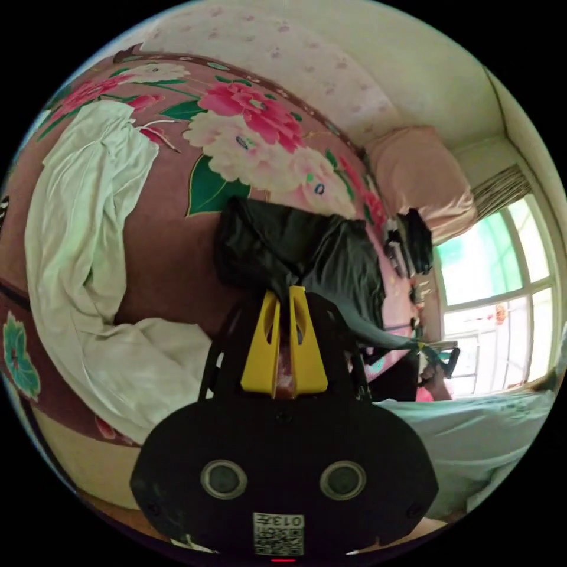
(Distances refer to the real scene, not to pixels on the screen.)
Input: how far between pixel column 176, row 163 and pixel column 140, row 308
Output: 28.7 centimetres.
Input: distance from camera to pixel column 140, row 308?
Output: 17.3 centimetres.
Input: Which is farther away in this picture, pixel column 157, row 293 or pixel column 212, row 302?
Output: Pixel column 212, row 302.
